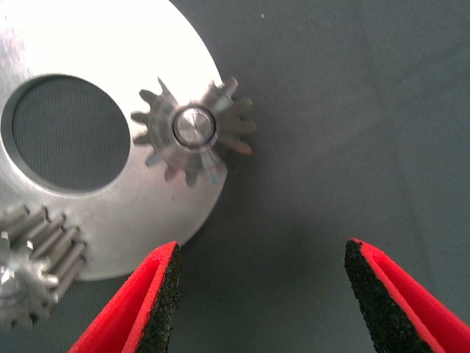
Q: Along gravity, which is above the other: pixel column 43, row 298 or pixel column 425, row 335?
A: Pixel column 425, row 335.
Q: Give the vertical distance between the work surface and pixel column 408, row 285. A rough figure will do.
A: 3 inches.
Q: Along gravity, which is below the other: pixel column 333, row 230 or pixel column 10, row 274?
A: Pixel column 333, row 230.
